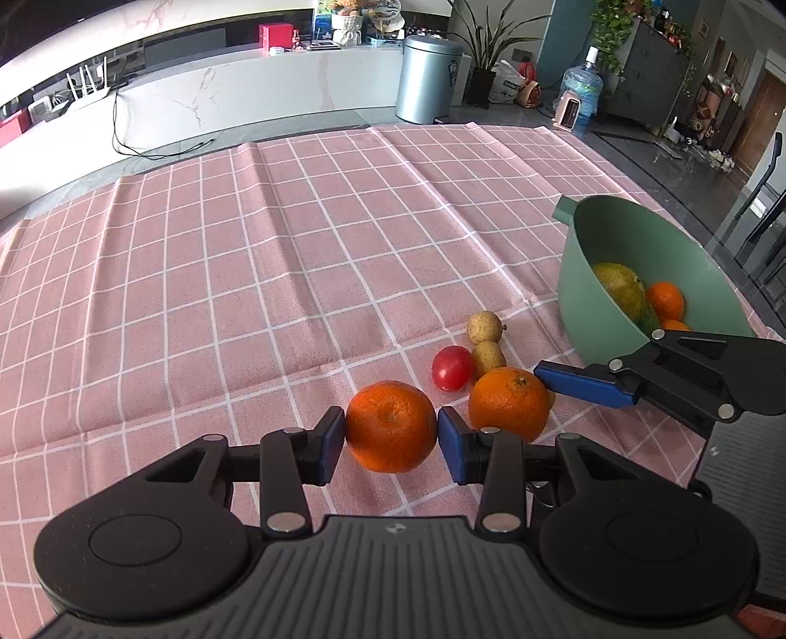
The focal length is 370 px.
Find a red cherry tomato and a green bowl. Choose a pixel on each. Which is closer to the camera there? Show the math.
Red cherry tomato: at (451, 367), depth ≈ 21.9 cm
Green bowl: at (609, 229), depth ≈ 29.2 cm
Comparison: 21.9 < 29.2
Closer: red cherry tomato
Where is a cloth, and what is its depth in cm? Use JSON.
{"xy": [233, 291], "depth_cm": 25.8}
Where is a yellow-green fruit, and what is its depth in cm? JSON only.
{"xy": [620, 282], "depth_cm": 22.0}
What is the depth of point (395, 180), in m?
0.375
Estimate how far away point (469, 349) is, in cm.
25.3
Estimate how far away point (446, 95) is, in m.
1.353
